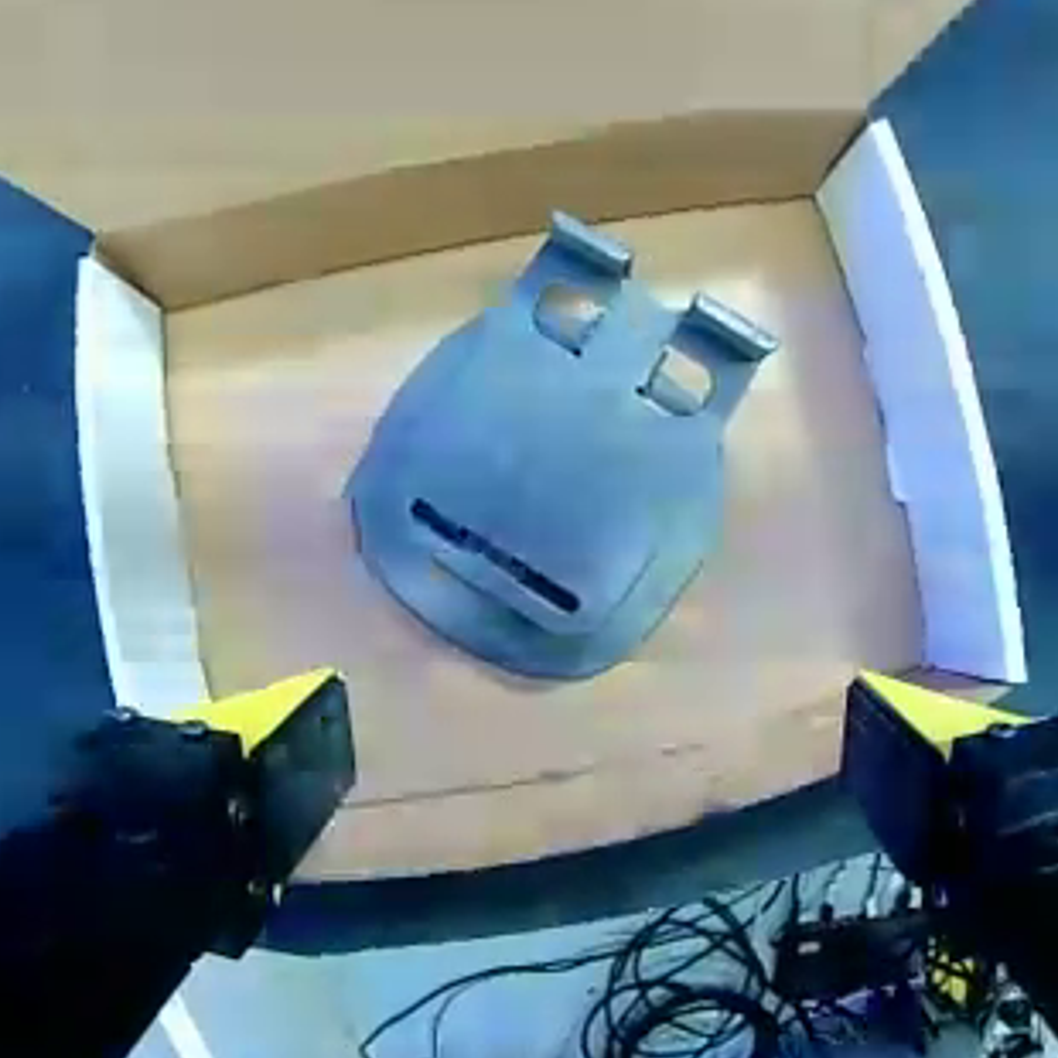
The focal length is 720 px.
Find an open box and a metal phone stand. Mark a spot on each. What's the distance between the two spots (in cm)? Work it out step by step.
Open box: pixel (936, 428), depth ≈ 15.4 cm
Metal phone stand: pixel (527, 506), depth ≈ 15.3 cm
Gap in the image plane ≈ 9.4 cm
Depth gap = 15.4 − 15.3 = 0.1 cm
Distance = √(gap in the image plane² + depth gap²) = √(9.4² + 0.1²) = 9.4 cm
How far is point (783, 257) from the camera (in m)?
0.19
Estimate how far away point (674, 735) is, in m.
0.17
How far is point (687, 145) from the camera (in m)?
0.16
